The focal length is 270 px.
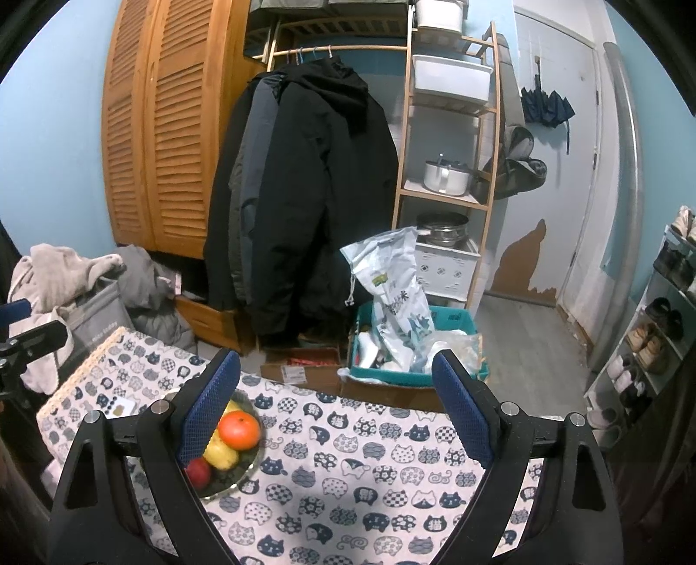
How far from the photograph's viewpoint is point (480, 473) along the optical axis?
34.1 cm

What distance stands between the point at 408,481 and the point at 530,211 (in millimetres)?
1616

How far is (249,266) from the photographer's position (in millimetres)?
689

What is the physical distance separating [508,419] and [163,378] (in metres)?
0.643

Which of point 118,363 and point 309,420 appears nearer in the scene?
point 309,420

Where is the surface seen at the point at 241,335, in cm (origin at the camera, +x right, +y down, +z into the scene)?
(-37.6, 21.4, 99.9)

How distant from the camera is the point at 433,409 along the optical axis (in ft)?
2.109

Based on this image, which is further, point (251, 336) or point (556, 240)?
point (556, 240)

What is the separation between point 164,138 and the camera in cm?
68.0

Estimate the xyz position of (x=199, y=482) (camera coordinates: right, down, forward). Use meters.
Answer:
(-0.205, 0.302, 0.279)

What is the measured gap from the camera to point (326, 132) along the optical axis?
0.596 m

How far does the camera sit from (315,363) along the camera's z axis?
93.8 centimetres

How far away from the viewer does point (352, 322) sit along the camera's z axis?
0.778 meters

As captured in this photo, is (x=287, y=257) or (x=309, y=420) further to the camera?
(x=287, y=257)

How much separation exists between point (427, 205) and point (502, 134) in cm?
42.3

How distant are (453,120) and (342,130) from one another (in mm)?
547

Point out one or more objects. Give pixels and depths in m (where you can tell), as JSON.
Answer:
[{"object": "pear", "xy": [222, 454], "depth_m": 0.324}, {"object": "shoe rack", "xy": [653, 330]}, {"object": "apple", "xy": [198, 473], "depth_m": 0.284}, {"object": "bowl", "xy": [244, 472]}]

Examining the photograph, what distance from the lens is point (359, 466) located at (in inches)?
14.66
